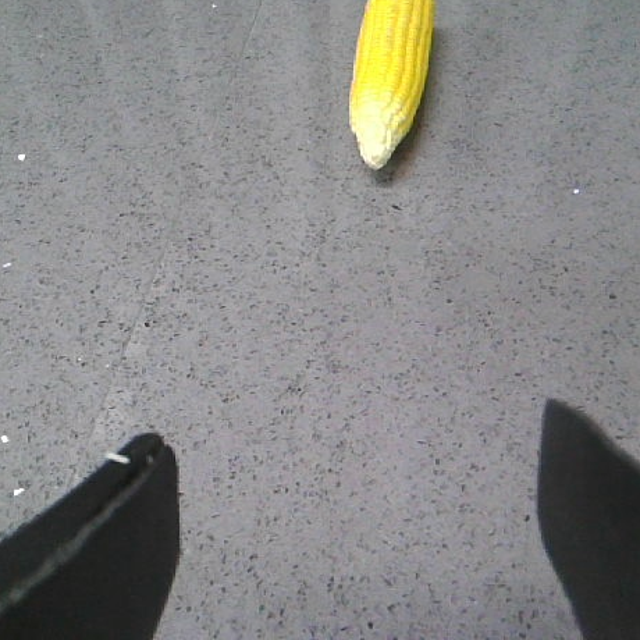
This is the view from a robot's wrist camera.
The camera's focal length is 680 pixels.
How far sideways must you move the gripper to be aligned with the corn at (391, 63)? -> 2.0 centimeters to the right
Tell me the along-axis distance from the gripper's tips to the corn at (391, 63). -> 33.8 centimeters
